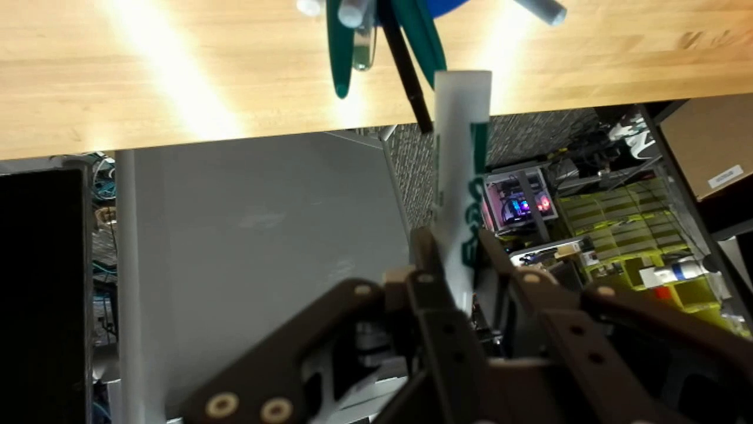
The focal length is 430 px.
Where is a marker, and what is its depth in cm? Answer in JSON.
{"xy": [463, 86], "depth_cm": 13.6}
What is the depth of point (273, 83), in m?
0.365
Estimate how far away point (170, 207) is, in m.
1.083
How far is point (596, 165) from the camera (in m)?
3.460
